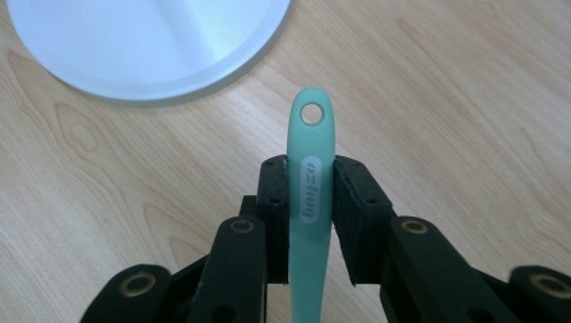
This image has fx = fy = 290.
Q: point (39, 55) further from lens than the mint-green spatula near (311, 195)
A: Yes
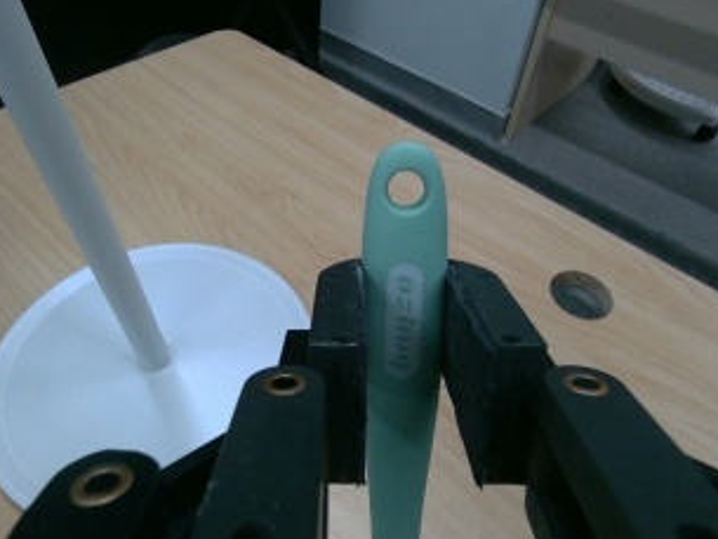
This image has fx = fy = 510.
Q: the handle near (403, 307) further from lens than point (74, 140)
A: No
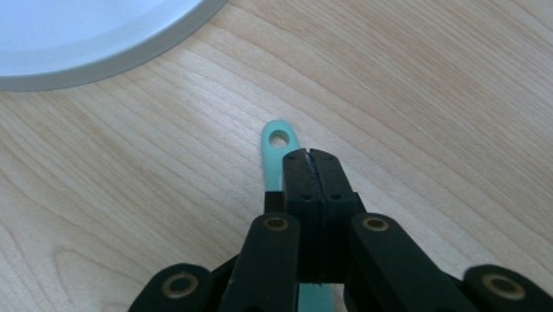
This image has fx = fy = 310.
Q: point (272, 251) further from lens than the thin teal handle near (276, 150)
A: No
